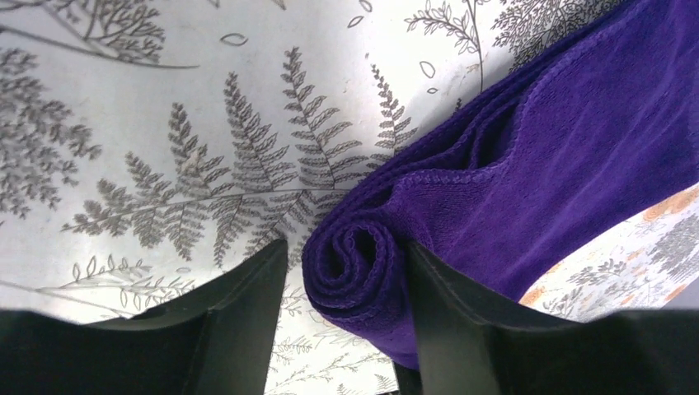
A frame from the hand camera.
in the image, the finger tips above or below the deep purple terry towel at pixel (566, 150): Below.
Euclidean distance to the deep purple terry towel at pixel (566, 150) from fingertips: 11.2cm.
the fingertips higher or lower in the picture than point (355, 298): Higher.
